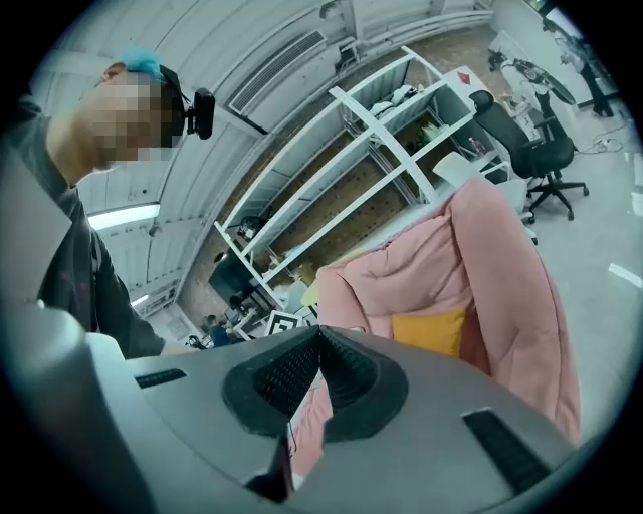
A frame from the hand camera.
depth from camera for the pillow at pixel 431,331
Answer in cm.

The camera is separated from the pillow at pixel 431,331 by 29.0 centimeters.

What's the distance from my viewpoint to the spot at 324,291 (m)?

Relative to the camera, the spot at 324,291 sits at a depth of 0.556 meters.

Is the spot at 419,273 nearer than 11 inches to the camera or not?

No.

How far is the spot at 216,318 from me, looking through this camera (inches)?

In camera coordinates, the spot at 216,318 has a depth of 85.6 inches.

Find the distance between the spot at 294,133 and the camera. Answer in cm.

The estimated depth of the spot at 294,133 from the camera is 172.2 centimeters.

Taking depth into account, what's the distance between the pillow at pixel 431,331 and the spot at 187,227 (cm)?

The pillow at pixel 431,331 and the spot at 187,227 are 336.9 centimeters apart.

